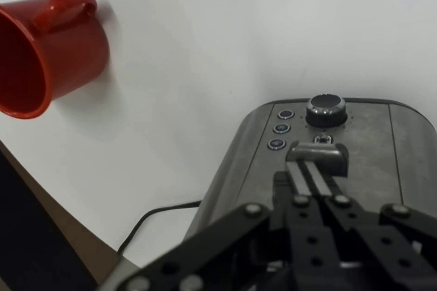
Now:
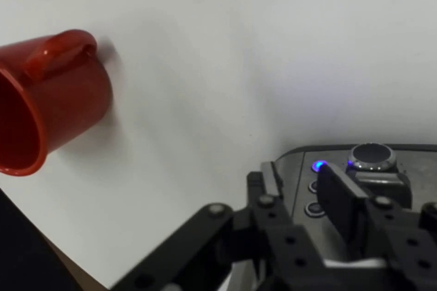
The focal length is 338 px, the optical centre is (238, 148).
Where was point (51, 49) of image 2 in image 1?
[57, 5]
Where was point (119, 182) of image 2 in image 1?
[113, 136]
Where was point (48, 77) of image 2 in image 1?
[54, 30]
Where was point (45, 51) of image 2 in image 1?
[51, 7]
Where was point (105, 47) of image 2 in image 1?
[104, 8]
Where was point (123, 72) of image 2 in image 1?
[119, 32]
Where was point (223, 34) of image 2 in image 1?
[209, 0]
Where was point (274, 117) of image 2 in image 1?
[251, 76]
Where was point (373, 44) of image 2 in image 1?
[334, 13]
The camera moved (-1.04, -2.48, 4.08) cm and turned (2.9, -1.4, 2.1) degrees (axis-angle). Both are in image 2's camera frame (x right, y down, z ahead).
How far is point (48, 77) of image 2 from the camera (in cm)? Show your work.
Same point in image 1: (54, 30)
Lens distortion: small
Corrected for the turn = (54, 30) rotated by (-2.9, 1.4, -2.1) degrees = (64, 57)
Disparity in y = 57 - 77 = -20 px
Pixels from centre = 57 - 148 = -91 px
Depth = (focal length · move down - pixels from centre · move ahead) / disparity = (338 · (-2.48) - (-91) · 4.08) / (-20) = (-838.24 - (-371.28)) / (-20) = -466.96 / (-20) = 23.3 cm
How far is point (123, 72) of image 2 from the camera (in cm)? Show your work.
Same point in image 1: (119, 32)
Lens distortion: small
Corrected for the turn = (119, 32) rotated by (-2.9, 1.4, -2.1) degrees = (126, 56)
Disparity in y = 56 - 72 = -16 px
Pixels from centre = 56 - 148 = -92 px
Depth = (focal length · move down - pixels from centre · move ahead) / disparity = (338 · (-2.48) - (-92) · 4.08) / (-16) = (-838.24 - (-375.36)) / (-16) = -462.88 / (-16) = 28.9 cm
